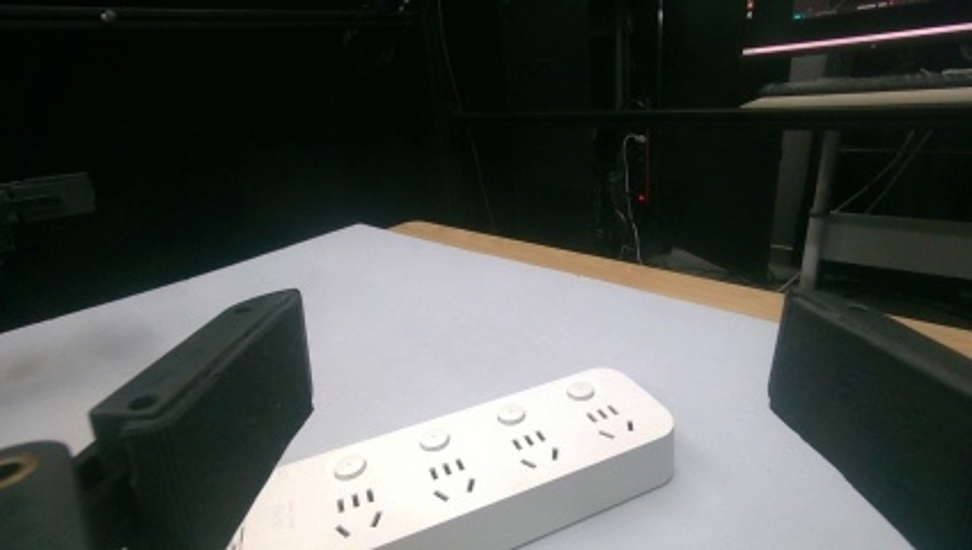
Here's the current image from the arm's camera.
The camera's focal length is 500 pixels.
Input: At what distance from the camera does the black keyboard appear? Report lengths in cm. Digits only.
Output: 109.2
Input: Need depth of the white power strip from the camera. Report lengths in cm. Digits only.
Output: 22.9
